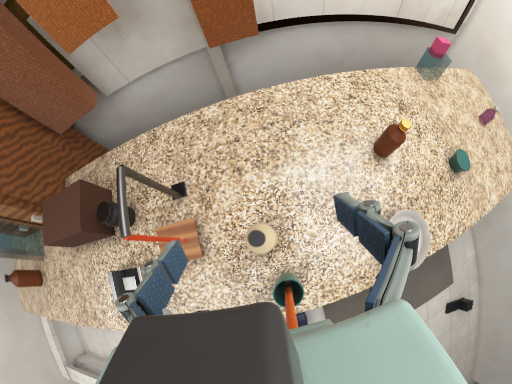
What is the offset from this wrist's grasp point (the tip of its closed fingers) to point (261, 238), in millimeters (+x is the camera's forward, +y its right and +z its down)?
(197, 9, 51)

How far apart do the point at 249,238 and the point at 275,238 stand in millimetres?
88

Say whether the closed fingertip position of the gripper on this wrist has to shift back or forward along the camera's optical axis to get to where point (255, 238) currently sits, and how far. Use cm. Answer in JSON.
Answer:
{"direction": "forward", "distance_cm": 19.9}

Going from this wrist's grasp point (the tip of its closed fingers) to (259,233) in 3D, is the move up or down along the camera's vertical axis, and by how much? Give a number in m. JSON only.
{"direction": "down", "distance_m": 0.042}

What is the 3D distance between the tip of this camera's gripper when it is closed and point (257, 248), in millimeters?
265

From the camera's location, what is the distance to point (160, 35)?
0.617m

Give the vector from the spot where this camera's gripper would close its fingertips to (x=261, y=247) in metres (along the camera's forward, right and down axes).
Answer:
(0.247, 0.011, 0.082)

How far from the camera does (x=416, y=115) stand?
0.584 meters

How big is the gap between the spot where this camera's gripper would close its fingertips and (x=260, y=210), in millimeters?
412

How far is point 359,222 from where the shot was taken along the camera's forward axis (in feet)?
0.391

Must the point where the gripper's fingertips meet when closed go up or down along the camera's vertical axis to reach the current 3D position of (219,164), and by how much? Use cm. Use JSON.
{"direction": "up", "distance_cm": 12.0}

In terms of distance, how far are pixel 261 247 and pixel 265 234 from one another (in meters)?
0.029

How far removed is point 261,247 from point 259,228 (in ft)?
0.133

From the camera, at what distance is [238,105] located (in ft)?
2.211

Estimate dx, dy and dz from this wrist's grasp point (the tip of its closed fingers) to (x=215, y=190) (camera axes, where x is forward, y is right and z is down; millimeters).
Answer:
(443, -123, -38)

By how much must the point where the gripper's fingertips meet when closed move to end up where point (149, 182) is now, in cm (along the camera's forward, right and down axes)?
(27.3, -25.4, -5.6)

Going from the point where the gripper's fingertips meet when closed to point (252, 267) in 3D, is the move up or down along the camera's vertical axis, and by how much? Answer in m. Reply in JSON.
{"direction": "down", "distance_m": 0.178}

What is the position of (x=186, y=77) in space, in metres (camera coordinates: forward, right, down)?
(0.925, -0.368, -0.607)

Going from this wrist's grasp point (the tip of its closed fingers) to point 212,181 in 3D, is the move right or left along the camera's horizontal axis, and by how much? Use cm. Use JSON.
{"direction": "left", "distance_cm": 13.5}

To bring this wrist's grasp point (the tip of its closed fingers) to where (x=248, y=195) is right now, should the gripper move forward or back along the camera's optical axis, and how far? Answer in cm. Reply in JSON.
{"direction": "forward", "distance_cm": 42.6}
